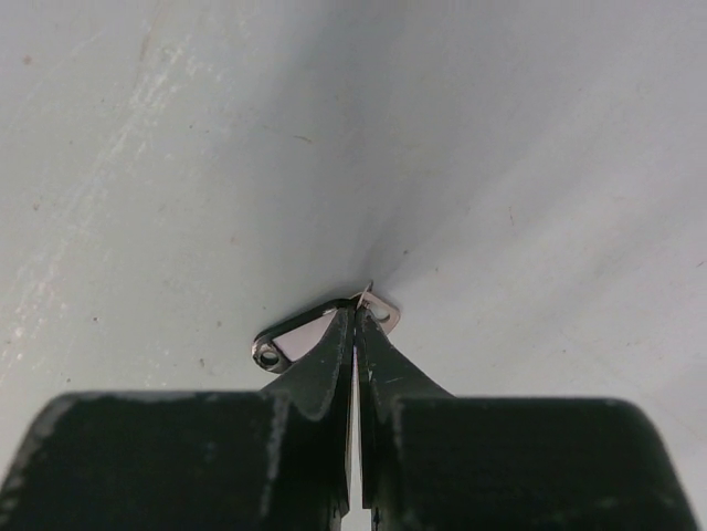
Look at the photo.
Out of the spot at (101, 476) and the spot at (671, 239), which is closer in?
the spot at (101, 476)
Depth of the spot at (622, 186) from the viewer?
around 5.8 inches
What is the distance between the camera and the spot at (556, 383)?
around 7.8 inches
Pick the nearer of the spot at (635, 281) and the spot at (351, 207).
the spot at (351, 207)
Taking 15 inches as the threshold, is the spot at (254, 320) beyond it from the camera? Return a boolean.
false
